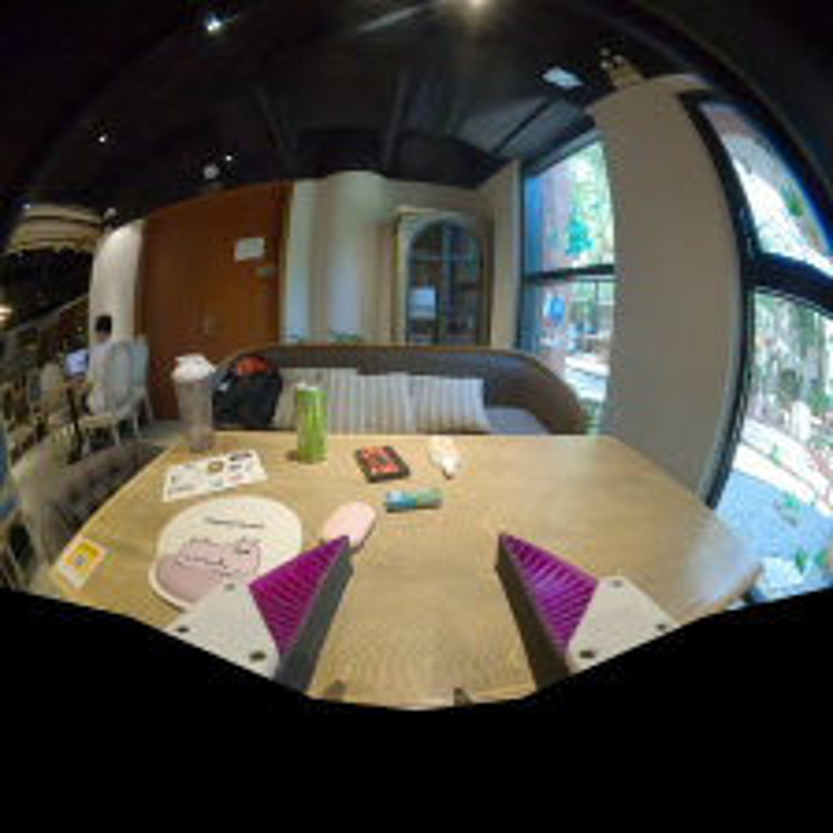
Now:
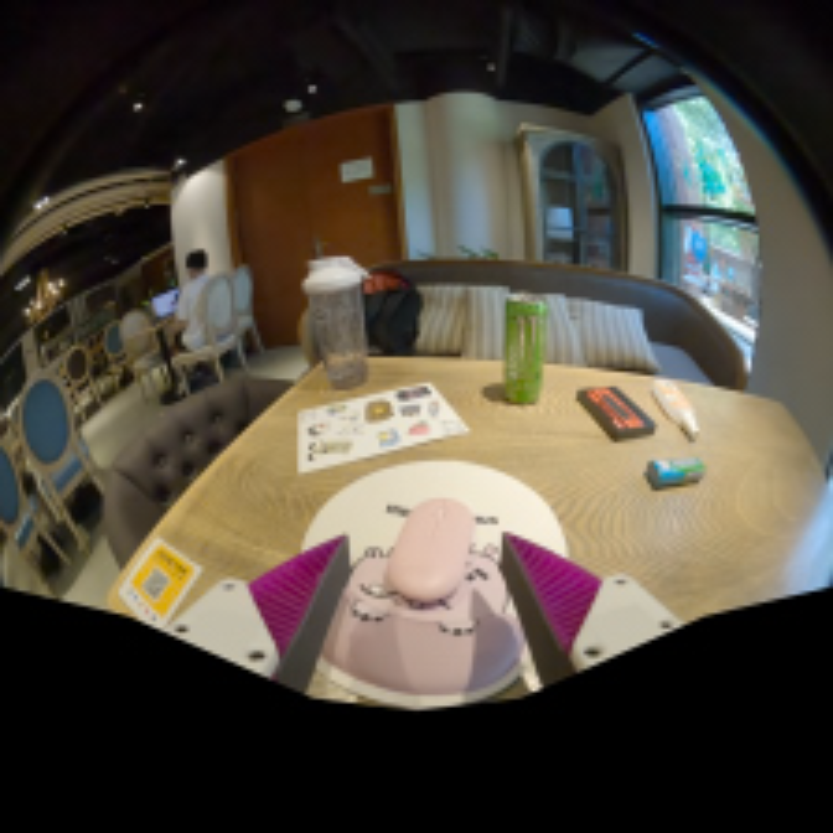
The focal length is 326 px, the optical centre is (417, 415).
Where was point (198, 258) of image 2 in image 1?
[106, 322]
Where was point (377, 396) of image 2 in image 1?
[217, 458]
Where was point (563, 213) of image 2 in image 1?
[427, 294]
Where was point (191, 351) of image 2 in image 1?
[94, 414]
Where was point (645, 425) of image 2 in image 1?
[399, 470]
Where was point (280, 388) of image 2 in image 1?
[158, 451]
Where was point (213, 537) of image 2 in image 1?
[113, 534]
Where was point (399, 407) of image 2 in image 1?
[228, 465]
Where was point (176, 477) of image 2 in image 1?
[87, 513]
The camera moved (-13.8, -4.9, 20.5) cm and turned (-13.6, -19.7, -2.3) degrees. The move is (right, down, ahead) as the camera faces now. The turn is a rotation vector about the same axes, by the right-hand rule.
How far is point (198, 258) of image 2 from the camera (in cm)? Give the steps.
Same point in image 1: (106, 322)
Lens distortion: too large to triangulate
Estimated depth: about 181.5 cm
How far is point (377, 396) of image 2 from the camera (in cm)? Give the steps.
Same point in image 1: (217, 458)
Lens distortion: too large to triangulate
Estimated depth: about 51.0 cm
